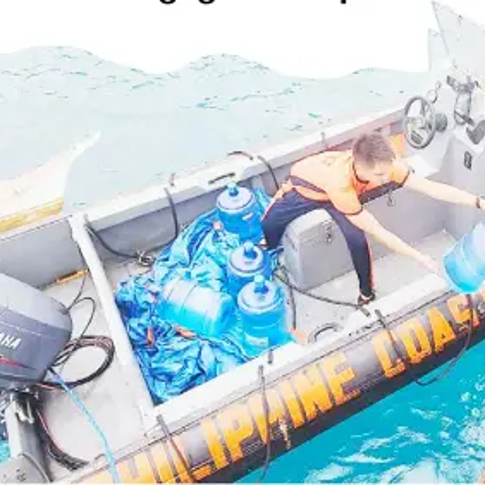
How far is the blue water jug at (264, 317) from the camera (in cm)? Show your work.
Edges: (266, 278), (266, 350)
Actual span ≈ 34.6 cm
Span in pixels = 350 - 278 = 72 px
Focal length ≈ 770 px
Distance from the camera = focal length × actual span / span in pixels = 770 × 34.6 / 72 = 370.0 cm
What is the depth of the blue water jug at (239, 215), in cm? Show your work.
Edges: (241, 186), (241, 239)
Actual span ≈ 29.3 cm
Span in pixels = 239 - 186 = 53 px
Distance from the camera = focal length × actual span / span in pixels = 770 × 29.3 / 53 = 425.7 cm
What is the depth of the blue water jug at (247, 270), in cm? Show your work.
Edges: (236, 248), (236, 295)
Actual span ≈ 24.3 cm
Span in pixels = 295 - 248 = 47 px
Distance from the camera = focal length × actual span / span in pixels = 770 × 24.3 / 47 = 398.1 cm
